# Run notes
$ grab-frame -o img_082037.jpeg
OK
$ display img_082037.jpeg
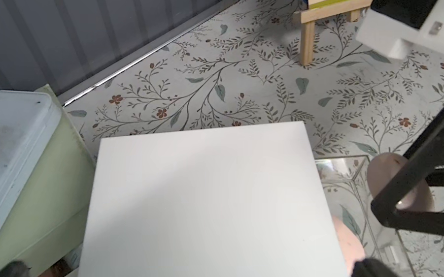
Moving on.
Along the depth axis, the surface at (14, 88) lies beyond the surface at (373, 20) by 248 mm.
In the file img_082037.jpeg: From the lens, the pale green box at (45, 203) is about 292 mm away.
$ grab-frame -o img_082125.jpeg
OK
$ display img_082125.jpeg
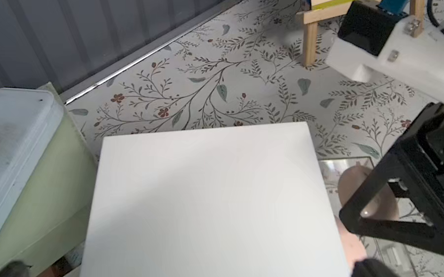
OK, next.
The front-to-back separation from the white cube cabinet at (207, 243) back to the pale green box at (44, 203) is 68 mm.
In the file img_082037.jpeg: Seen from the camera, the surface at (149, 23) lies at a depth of 541 mm.
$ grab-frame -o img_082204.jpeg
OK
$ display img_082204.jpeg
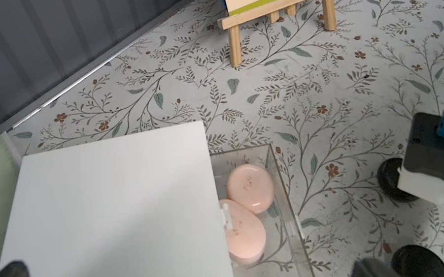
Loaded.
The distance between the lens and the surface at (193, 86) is 518 mm.
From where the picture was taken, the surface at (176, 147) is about 286 mm away.
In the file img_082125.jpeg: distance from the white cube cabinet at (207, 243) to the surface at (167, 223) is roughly 29 mm
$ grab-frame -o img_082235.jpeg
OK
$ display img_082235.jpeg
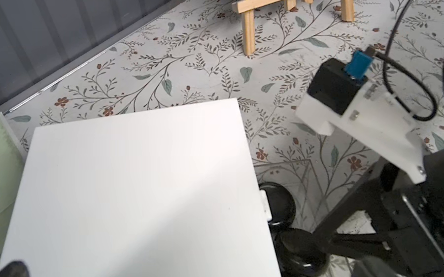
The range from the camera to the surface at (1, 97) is 477 mm.
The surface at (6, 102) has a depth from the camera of 475 mm.
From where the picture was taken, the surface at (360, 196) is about 250 mm away.
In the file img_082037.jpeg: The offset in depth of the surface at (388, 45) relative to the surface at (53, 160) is -117 mm.
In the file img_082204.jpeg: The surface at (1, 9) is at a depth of 418 mm.
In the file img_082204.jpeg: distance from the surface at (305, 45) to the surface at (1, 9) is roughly 469 mm
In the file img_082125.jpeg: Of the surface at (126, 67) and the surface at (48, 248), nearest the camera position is the surface at (48, 248).
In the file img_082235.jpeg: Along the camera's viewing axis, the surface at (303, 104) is 256 mm out.
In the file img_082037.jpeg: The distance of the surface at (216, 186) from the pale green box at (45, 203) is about 162 mm.
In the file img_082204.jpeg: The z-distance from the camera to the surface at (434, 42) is 545 mm.
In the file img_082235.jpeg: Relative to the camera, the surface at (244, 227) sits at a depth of 213 mm.
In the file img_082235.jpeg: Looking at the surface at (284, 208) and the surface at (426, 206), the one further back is the surface at (284, 208).
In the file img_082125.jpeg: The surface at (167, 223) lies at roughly 230 mm from the camera.
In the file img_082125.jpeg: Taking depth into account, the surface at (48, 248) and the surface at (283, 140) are 214 mm apart.
